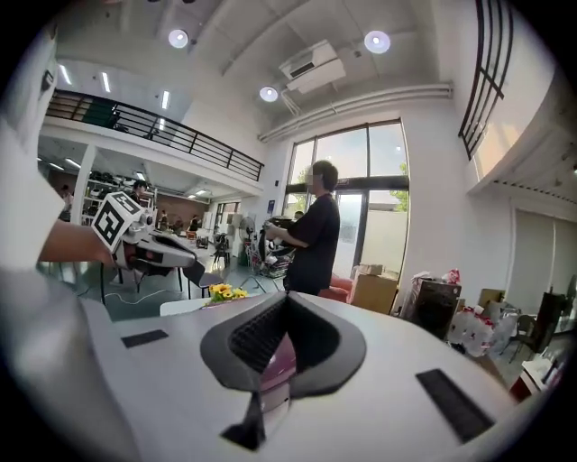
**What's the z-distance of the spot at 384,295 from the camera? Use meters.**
1.463 meters

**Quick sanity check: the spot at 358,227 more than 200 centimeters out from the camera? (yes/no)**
yes

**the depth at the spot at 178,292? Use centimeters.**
163.7 centimeters

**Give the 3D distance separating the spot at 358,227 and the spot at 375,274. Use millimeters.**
1587 millimeters

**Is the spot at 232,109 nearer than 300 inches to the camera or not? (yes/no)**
yes

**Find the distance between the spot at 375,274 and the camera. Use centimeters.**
153.6 centimeters

